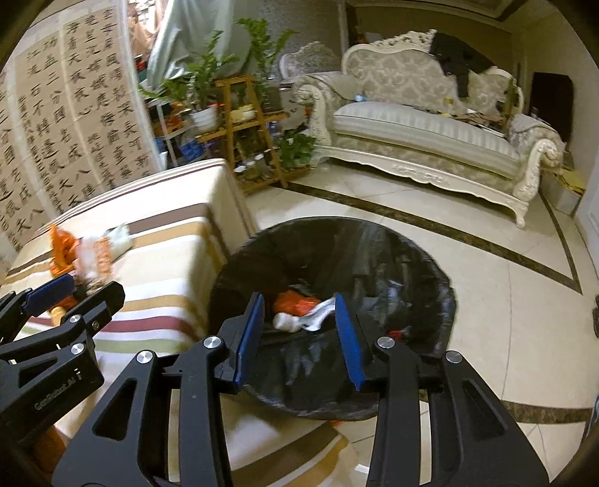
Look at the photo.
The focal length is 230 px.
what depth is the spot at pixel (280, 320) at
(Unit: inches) 13 in, roughly.
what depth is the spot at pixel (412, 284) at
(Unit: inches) 11 in, roughly.
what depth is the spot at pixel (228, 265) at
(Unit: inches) 11 in, roughly.
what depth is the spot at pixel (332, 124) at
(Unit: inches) 55 in, roughly.
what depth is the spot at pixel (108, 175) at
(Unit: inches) 30 in, roughly.
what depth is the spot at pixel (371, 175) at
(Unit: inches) 60 in, roughly.
